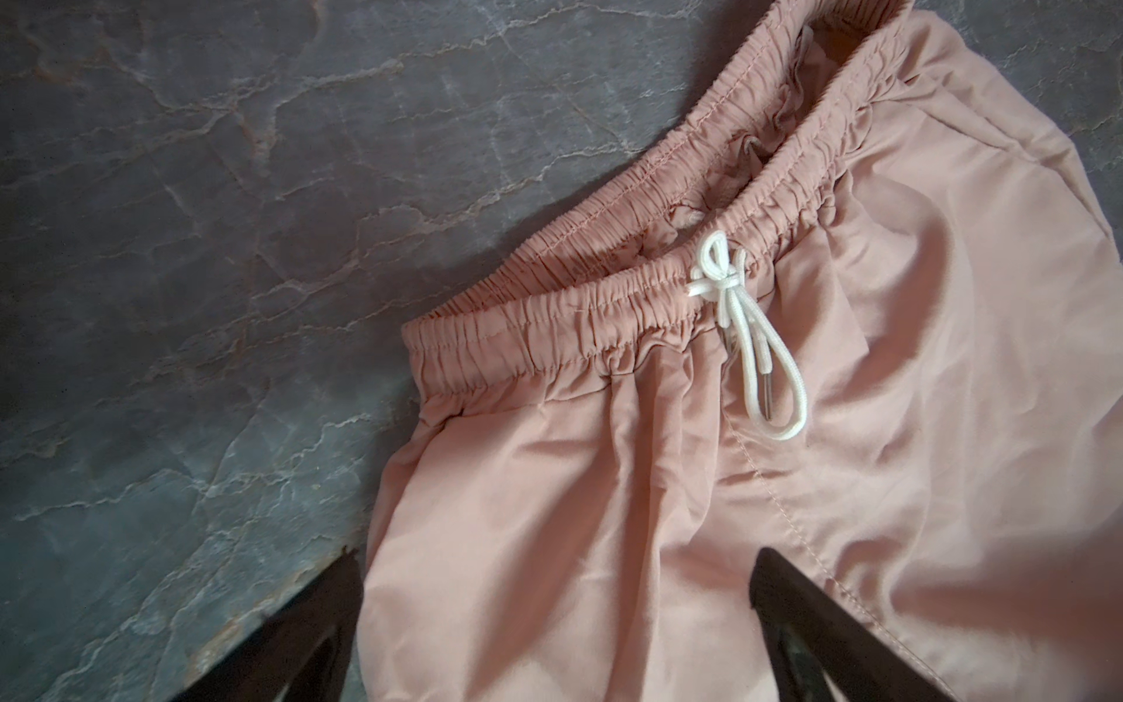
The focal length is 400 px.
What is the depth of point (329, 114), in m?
0.176
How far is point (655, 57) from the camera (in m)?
0.213
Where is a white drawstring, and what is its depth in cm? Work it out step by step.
Pixel: (715, 279)
Edge pixels: (703, 240), (790, 437)
Size in pixels = √((790 − 703)² + (437 − 240)²) = 215 px
Physical size ≈ 8.6 cm
Distance from the camera = focal length × physical size ÷ size in pixels = 400 × 8.6 ÷ 215 = 16.0 cm
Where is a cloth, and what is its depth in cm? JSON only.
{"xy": [586, 495], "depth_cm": 17.0}
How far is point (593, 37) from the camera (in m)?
0.206
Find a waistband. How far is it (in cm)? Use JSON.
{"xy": [575, 296], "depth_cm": 16.9}
